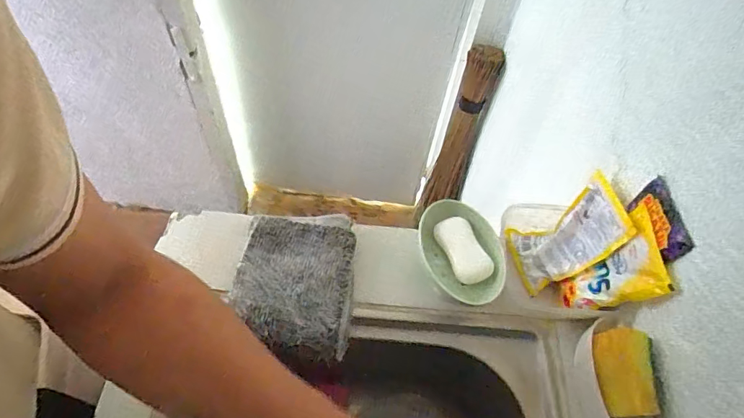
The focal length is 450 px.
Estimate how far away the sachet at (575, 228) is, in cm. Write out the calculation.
Opposite edges: (515, 268), (621, 201)
True size ~ 13.7 cm
Size in the image = sqrt((621 - 515)**2 + (268 - 201)**2) = 125 px
Depth = focal length * true size / size in the image = 450 * 13.7 / 125 = 49.3 cm
